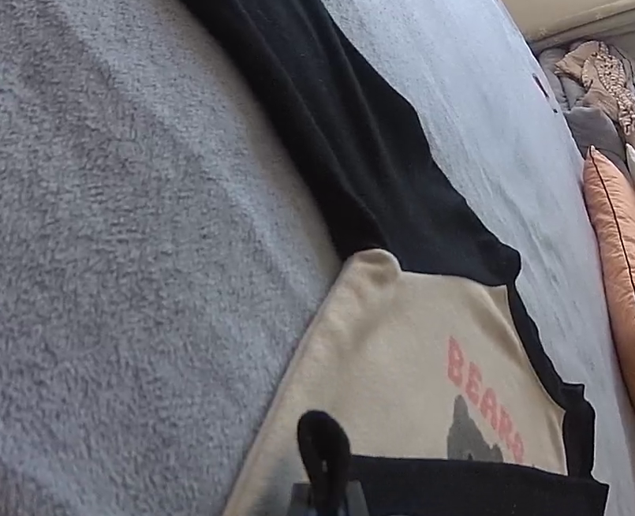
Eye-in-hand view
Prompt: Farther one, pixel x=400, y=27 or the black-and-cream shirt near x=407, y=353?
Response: pixel x=400, y=27

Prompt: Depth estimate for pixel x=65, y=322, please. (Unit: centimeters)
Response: 13.7

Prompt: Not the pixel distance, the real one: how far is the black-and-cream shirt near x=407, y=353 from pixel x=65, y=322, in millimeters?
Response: 168

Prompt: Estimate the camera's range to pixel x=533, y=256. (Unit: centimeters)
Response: 55.6

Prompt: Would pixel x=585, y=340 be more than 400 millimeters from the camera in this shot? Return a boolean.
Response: true

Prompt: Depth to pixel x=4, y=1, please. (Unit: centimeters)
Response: 15.0

